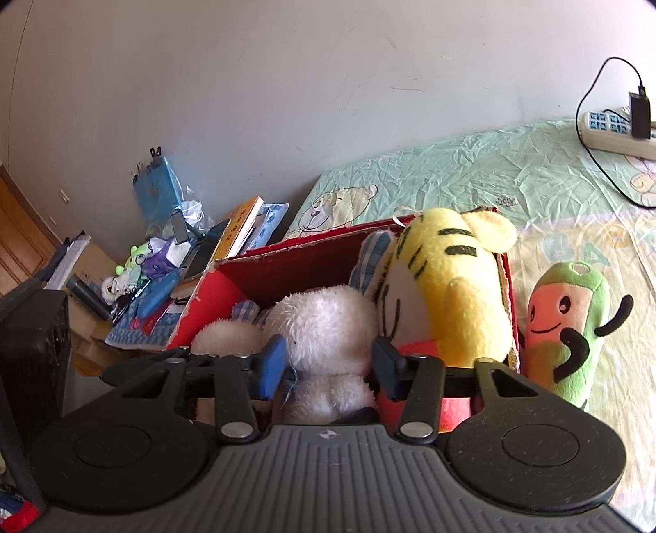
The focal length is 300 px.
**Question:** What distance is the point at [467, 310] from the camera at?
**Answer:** About 11.8cm.

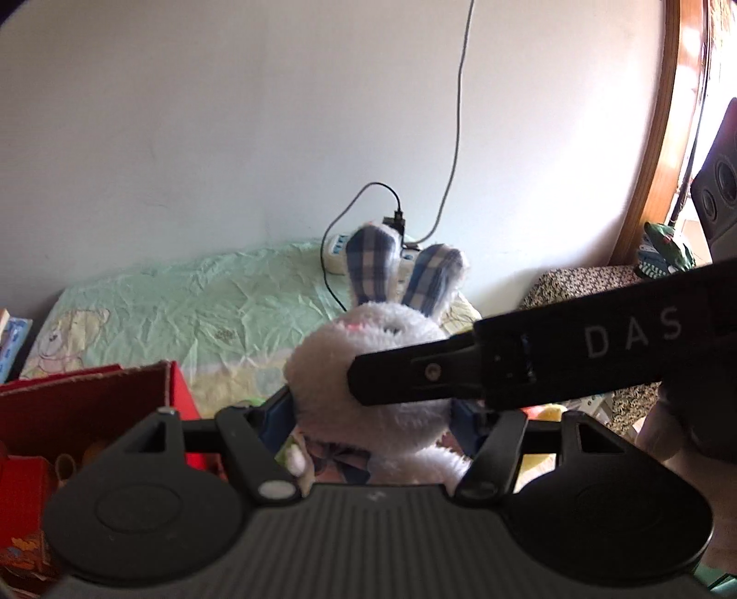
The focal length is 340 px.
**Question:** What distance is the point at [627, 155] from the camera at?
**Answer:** About 85.1cm.

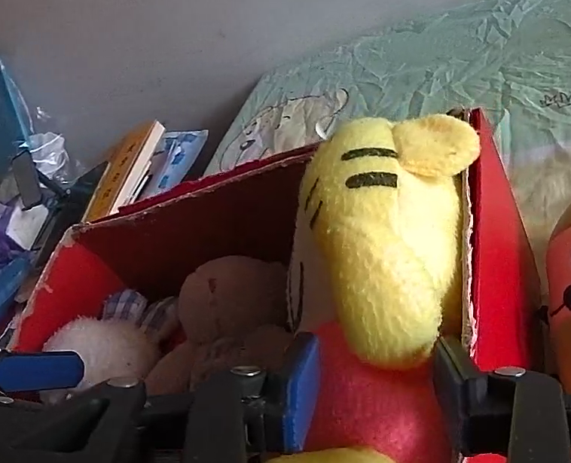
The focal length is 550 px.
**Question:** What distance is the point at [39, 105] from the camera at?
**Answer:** About 93.6cm.

